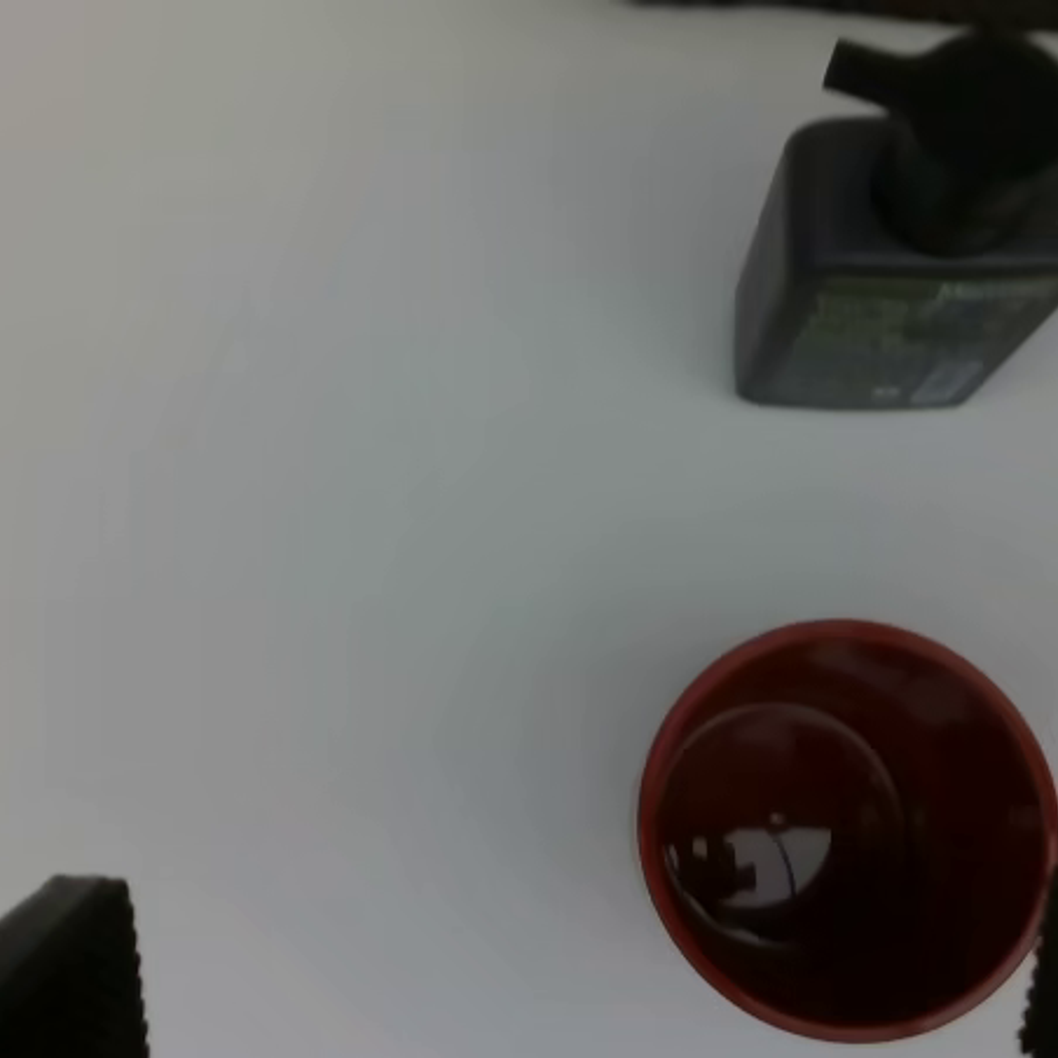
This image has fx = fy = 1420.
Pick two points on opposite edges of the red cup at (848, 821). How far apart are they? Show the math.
True size ≈ 8.2 cm
Opposite edges: (790, 1029), (903, 630)
Apparent size = √((903 − 790)² + (1029 − 630)²) = 415 px
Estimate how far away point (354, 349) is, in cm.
39.8
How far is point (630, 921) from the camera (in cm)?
36.6
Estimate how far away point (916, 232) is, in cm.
29.2
